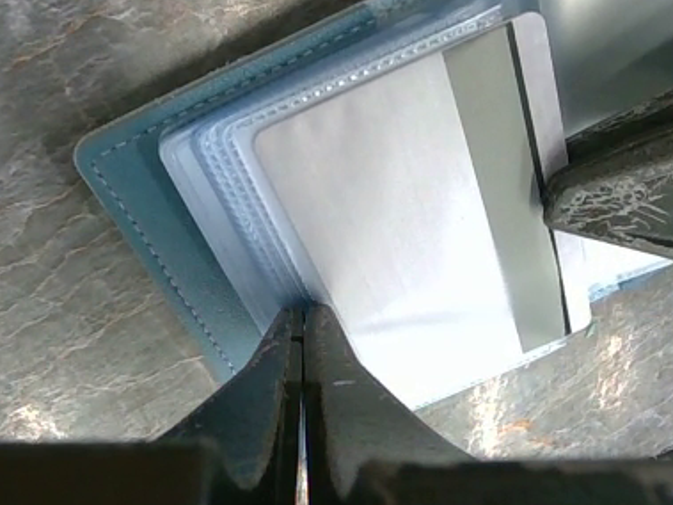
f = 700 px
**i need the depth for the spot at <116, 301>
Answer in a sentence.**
I'd estimate 0.141 m.

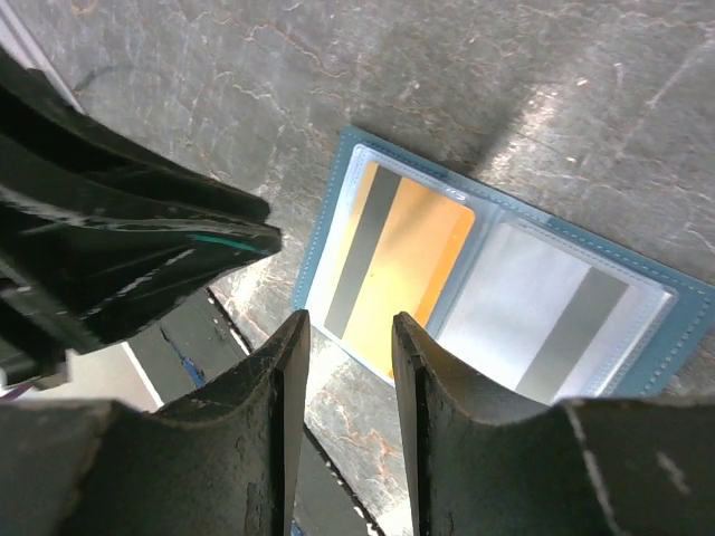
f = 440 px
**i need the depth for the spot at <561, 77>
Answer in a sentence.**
I'd estimate 0.152 m.

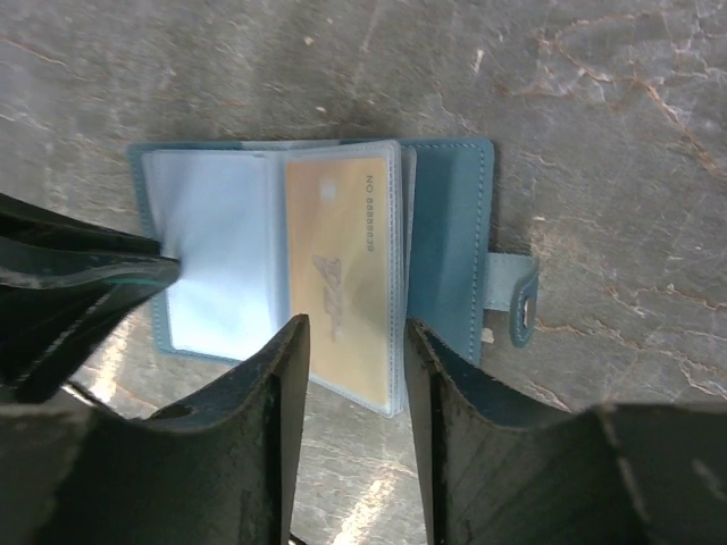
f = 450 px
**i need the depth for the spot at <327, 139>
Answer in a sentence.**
I'd estimate 0.179 m.

